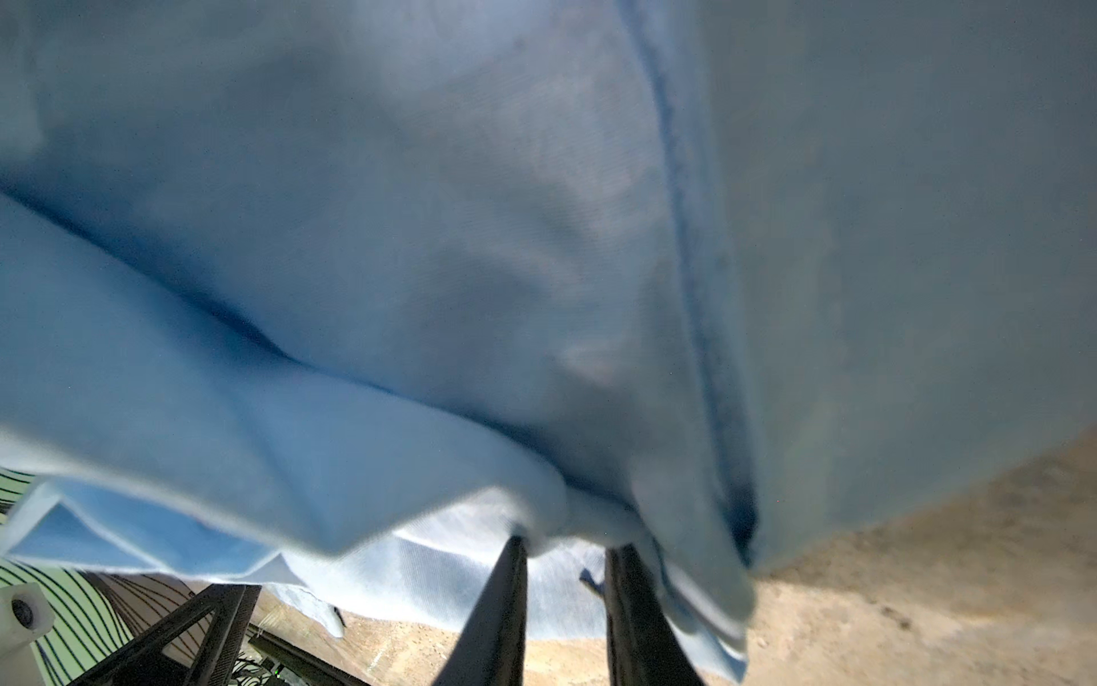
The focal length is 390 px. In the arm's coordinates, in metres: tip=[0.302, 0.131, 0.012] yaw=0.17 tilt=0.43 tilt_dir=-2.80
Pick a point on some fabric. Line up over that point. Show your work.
Fabric: pixel (443, 275)
Where the gripper would land: (563, 549)
Offset right in the picture ≈ -0.019 m
Offset up in the picture ≈ 0.067 m
Picture right, in the arm's axes = (cos(yaw), sin(yaw)) = (cos(0.17), sin(0.17)) = (0.986, 0.169)
Picture up, in the arm's axes = (-sin(yaw), cos(yaw)) = (-0.169, 0.986)
Move = offset right × picture right + offset up × picture up = -0.019 × (0.986, 0.169) + 0.067 × (-0.169, 0.986) = (-0.030, 0.063) m
Target = tip + move = (0.302, 0.131) + (-0.030, 0.063) = (0.272, 0.194) m
Length of the move = √((-0.030)² + 0.063²) = 0.070 m
Lined up to begin with (within 0.02 m)? 0.070 ≥ 0.02, so no
